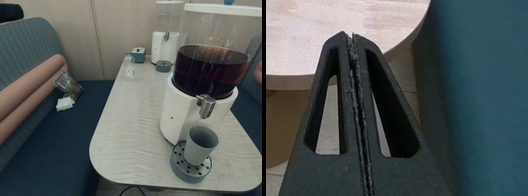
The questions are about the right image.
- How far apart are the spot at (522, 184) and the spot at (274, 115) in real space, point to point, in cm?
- roughly 69.6cm
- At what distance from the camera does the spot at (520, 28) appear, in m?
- roughly 0.820m
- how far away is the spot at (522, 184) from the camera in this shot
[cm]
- roughly 61.9cm
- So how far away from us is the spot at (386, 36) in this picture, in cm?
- roughly 32.2cm
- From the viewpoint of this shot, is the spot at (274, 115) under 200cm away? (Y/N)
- Y
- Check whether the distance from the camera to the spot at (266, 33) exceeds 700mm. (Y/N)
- N
